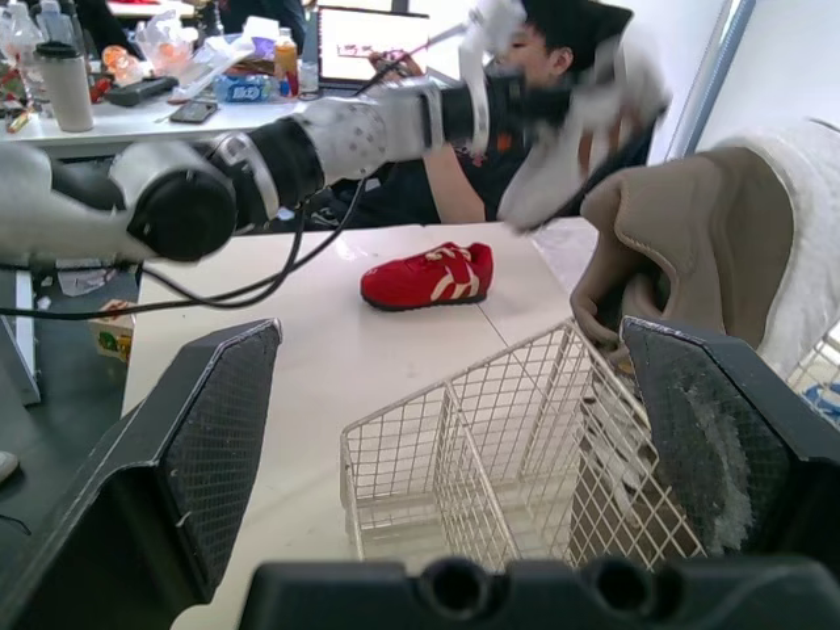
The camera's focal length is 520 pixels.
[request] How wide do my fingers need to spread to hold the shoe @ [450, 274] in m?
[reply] About 0.062 m
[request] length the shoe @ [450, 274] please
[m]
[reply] About 0.158 m
